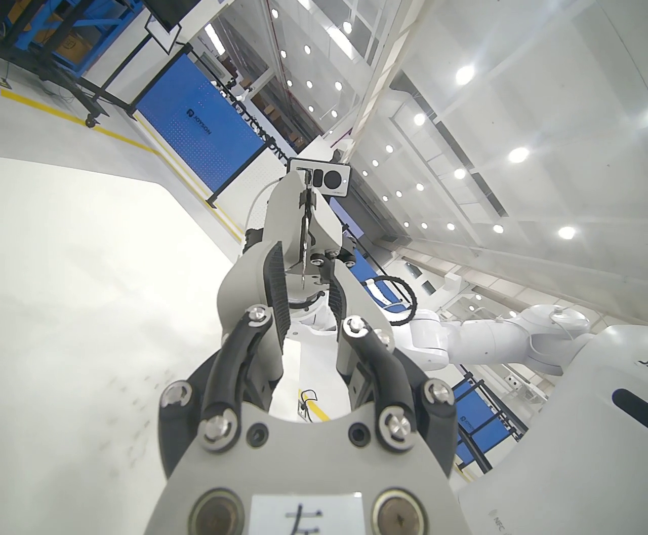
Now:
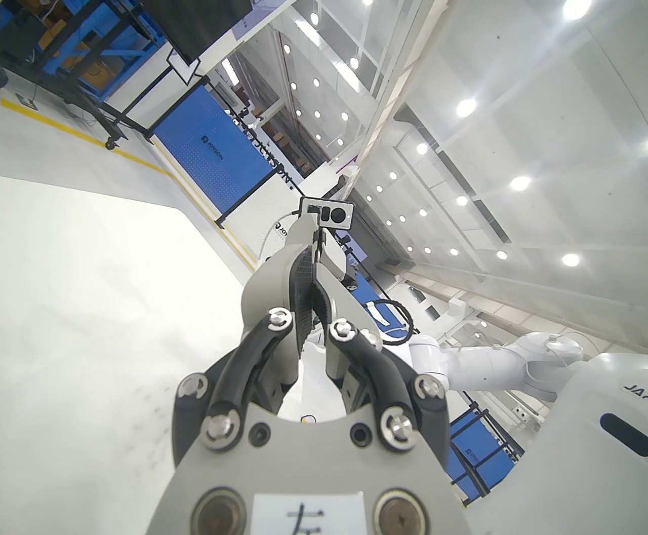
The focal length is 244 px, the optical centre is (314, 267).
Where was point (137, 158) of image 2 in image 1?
[120, 136]
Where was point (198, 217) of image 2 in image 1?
[187, 196]
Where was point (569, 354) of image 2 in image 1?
[575, 326]
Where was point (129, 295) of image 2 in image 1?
[104, 278]
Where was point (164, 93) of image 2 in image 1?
[145, 65]
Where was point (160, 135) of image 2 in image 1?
[143, 110]
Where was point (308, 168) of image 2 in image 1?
[301, 143]
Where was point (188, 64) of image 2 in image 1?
[168, 30]
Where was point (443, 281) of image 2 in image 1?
[439, 256]
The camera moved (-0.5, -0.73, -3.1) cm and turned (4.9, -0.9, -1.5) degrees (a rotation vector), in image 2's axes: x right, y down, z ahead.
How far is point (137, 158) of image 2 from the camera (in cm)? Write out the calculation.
Match in image 1: (120, 136)
Lens distortion: too large to triangulate
Depth ≈ 233.4 cm
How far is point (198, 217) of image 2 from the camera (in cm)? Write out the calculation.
Match in image 1: (187, 196)
Lens distortion: small
With the camera's turn undone = (187, 196) rotated by (-4.9, 0.9, 1.5) degrees = (196, 215)
Parallax in x = 196 - 198 = -2 px, too small to triangulate
Depth ≈ 271.2 cm
